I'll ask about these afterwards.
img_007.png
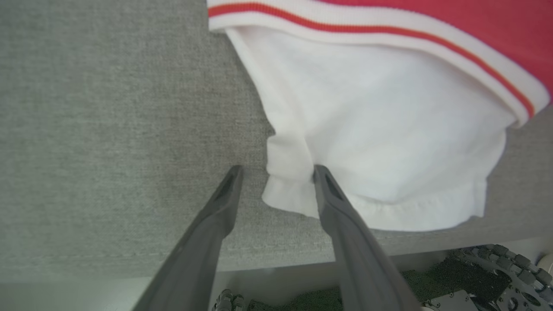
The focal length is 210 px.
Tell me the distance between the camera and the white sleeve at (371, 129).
9.4 centimeters

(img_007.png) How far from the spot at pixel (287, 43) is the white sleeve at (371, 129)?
5.1 centimeters

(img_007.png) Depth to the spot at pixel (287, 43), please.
7.9 centimeters

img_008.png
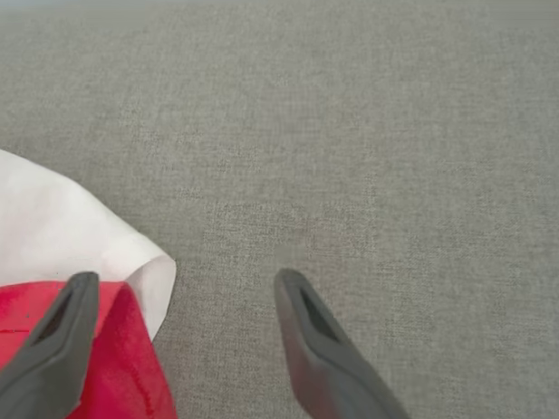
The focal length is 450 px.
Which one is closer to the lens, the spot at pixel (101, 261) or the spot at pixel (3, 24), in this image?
The spot at pixel (101, 261)

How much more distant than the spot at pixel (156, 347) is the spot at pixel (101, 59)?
9.1 centimeters

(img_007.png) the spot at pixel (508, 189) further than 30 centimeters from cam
No

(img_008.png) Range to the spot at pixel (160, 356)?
17.7 centimeters

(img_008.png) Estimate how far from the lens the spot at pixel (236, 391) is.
17.2 centimeters

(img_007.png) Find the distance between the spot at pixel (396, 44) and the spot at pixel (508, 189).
11.5 centimeters

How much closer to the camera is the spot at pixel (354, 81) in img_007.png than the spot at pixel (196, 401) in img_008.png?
8.4 centimeters

